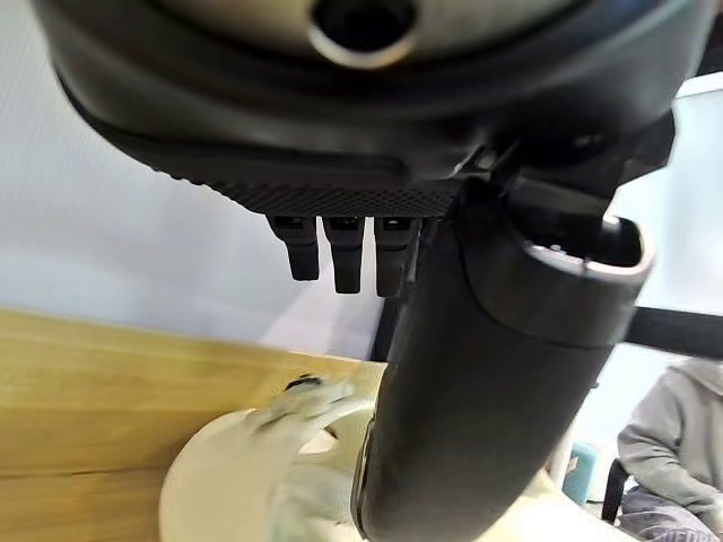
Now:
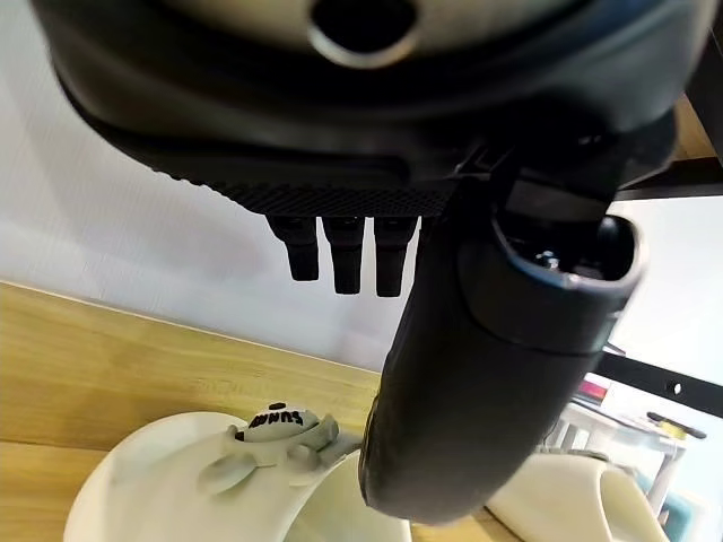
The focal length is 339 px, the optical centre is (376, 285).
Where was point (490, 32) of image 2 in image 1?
on the gripper
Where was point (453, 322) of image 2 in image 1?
on the gripper
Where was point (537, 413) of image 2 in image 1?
on the gripper
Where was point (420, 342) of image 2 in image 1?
on the gripper
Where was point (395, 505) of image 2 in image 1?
on the gripper
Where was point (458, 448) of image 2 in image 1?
on the gripper
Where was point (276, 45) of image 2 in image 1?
on the gripper
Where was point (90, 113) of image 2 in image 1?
on the gripper
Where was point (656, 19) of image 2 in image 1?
on the gripper
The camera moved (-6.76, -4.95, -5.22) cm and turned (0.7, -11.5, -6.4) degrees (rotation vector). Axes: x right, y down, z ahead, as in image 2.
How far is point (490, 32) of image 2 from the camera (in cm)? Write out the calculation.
Same point in image 1: it moves with the camera, so can't triangulate
Estimated depth ~ 3.9 cm
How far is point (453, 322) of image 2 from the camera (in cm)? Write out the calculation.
Same point in image 1: it moves with the camera, so can't triangulate
Estimated depth ~ 5.7 cm
